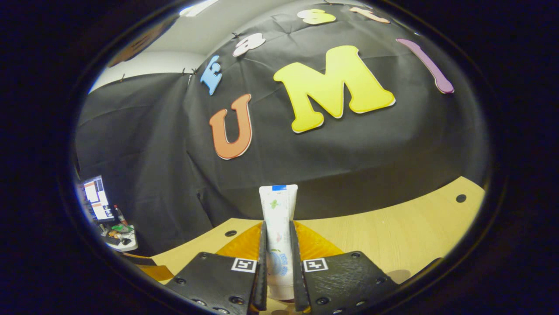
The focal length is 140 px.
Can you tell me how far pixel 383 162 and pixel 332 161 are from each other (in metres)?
0.17

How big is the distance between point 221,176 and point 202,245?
39.8 cm

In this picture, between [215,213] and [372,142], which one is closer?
[372,142]

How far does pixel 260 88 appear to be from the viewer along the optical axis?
0.55m

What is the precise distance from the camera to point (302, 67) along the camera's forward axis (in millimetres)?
425

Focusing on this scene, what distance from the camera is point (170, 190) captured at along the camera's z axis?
0.64 meters

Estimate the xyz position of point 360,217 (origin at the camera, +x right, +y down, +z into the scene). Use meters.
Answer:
(0.253, 0.159, 0.363)

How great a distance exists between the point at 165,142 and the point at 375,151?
1042 mm

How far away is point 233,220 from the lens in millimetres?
670

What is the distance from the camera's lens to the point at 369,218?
33.7 centimetres

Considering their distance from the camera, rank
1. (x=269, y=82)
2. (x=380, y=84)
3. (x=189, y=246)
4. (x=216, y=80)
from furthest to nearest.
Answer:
(x=216, y=80) → (x=269, y=82) → (x=189, y=246) → (x=380, y=84)

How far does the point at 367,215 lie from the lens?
0.36 meters

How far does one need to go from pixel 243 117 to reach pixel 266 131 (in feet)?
0.49

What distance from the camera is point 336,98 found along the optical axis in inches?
15.65

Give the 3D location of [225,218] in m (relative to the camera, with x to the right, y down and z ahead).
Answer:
(-0.297, 0.301, 0.740)

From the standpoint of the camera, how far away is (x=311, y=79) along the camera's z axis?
16.68 inches

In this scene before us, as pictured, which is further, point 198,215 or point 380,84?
point 198,215

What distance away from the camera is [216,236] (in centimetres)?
50.4

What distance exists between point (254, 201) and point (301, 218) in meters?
0.23

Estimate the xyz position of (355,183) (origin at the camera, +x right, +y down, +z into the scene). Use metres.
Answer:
(0.255, 0.046, 0.418)

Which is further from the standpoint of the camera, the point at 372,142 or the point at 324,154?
the point at 324,154

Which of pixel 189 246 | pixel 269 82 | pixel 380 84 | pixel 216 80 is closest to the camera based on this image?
pixel 380 84

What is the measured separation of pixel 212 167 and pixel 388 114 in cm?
82.1
